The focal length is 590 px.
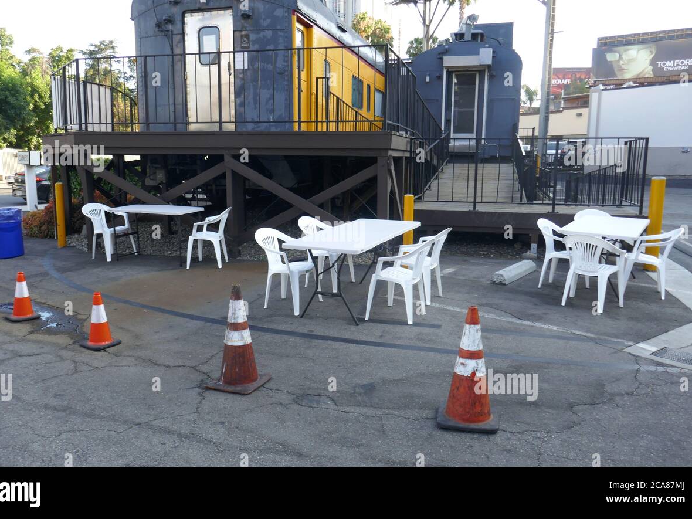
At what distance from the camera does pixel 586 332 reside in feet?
20.0

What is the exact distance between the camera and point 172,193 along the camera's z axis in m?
10.2

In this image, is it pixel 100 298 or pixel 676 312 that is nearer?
pixel 100 298

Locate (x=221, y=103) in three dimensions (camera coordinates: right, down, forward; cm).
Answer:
(-196, -245, 920)

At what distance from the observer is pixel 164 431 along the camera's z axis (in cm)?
382

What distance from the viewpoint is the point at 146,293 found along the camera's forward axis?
758 cm

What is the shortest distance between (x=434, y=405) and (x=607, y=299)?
13.5 ft

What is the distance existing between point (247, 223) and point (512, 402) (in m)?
9.27

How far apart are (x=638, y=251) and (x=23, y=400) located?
22.8ft

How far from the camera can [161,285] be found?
800cm

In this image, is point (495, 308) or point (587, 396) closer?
point (587, 396)

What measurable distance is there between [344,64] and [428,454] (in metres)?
9.25

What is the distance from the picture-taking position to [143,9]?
389 inches

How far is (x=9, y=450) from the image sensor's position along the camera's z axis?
355 cm

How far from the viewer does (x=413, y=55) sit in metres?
41.8

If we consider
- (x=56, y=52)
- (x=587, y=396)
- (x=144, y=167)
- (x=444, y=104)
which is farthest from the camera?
(x=56, y=52)

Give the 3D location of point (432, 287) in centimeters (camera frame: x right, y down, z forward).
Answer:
(117, 38, 801)

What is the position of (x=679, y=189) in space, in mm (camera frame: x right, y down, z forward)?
(15320, -3229, 27344)

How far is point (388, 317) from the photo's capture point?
6.54 m

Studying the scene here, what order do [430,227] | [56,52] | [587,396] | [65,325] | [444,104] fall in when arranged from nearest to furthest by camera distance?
[587,396], [65,325], [430,227], [444,104], [56,52]

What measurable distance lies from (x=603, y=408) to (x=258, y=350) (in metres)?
2.90

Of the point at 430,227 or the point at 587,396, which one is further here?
the point at 430,227

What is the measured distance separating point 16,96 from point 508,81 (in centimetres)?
3067
